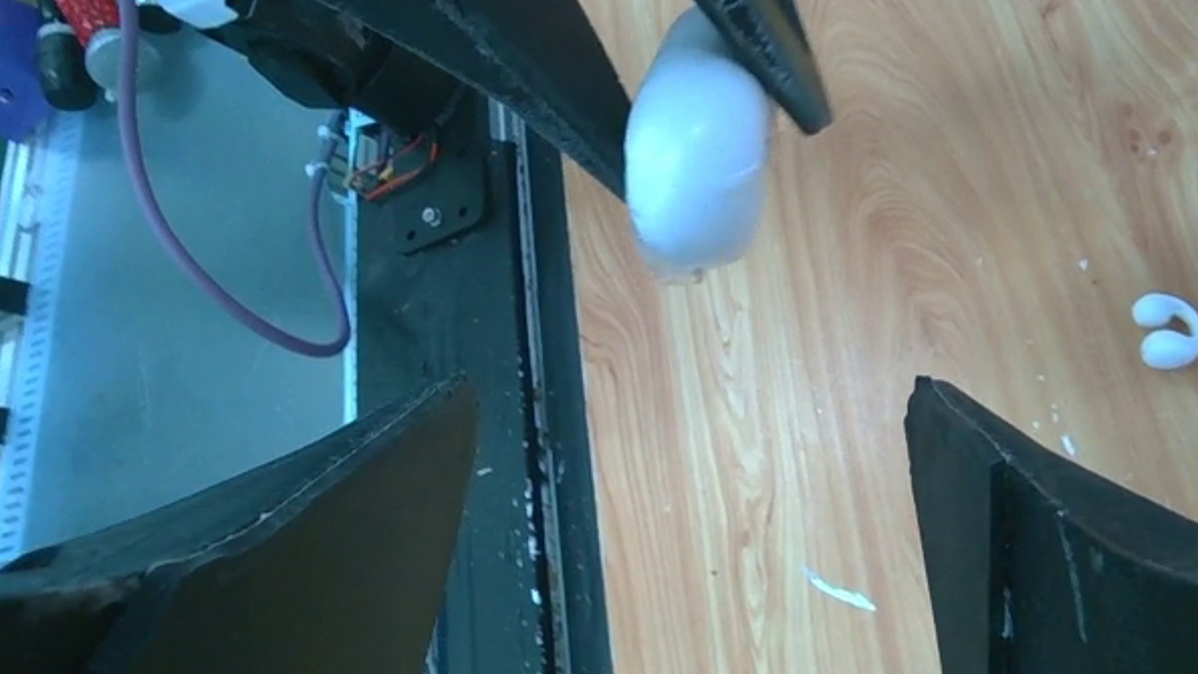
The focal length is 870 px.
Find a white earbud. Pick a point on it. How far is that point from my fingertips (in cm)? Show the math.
Where the fingertips would meet: at (680, 400), depth ≈ 14.9 cm
White earbud: at (1172, 350), depth ≈ 30.4 cm
Ahead = object depth − fingertip depth = 30.4 − 14.9 = 15.5 cm
Right of the fingertips ≈ 16.7 cm
Down from the fingertips ≈ 0.1 cm
Straight-line distance = √(ahead² + right² + down²) = √(15.5² + 16.7² + 0.1²) = 22.8 cm
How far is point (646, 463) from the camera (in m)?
0.405
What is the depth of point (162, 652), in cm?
6.7
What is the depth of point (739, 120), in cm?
14.4
